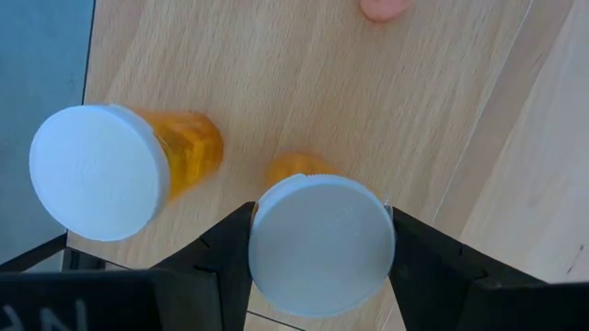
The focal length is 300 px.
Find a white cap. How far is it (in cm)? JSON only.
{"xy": [98, 169], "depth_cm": 9.1}
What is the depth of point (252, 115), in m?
0.15
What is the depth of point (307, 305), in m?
0.09
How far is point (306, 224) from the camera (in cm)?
8.1
